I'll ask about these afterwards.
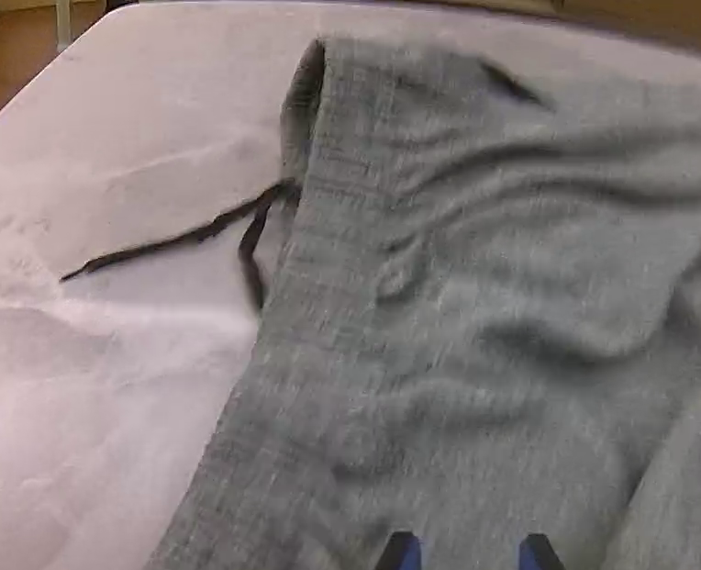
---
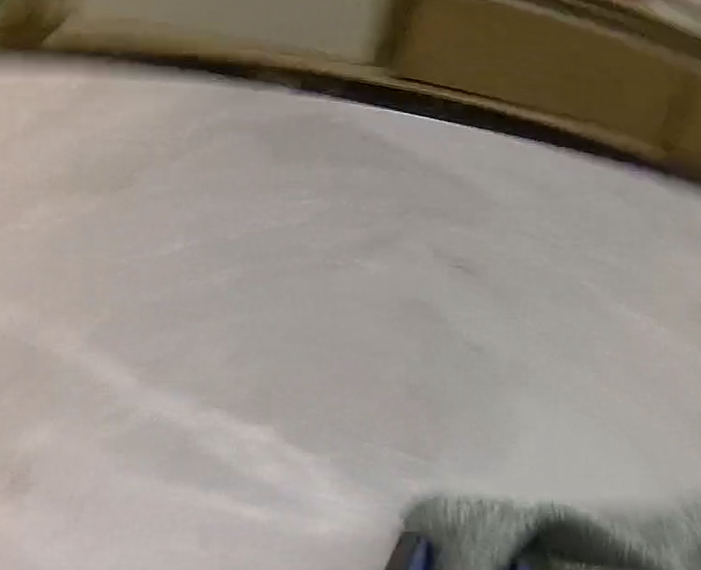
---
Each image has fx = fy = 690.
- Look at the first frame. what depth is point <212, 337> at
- Approximately 10.2 in
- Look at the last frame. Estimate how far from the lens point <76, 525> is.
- Approximately 6.3 in
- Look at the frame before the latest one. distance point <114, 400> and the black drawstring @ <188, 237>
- Approximately 3.4 in
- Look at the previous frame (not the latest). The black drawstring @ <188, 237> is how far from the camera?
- Approximately 11.8 in
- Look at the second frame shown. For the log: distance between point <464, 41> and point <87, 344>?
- Approximately 46.0 in
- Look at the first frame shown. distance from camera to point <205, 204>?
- Approximately 12.5 in
